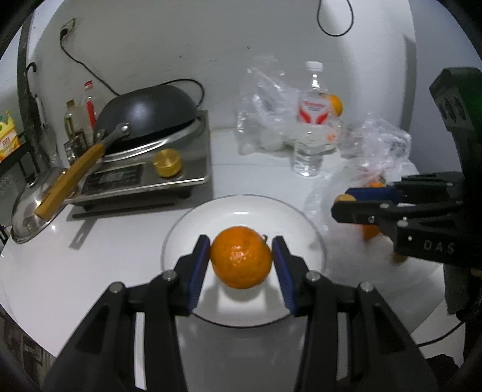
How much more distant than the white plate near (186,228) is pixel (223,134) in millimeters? 361 millimetres
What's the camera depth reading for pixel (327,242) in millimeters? 214 millimetres
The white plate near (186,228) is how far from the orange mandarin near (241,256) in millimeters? 138 millimetres
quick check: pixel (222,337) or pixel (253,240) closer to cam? pixel (253,240)
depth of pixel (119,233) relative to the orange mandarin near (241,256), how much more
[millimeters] 143 millimetres
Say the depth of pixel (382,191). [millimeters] 127 millimetres
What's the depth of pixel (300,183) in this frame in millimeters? 342 millimetres
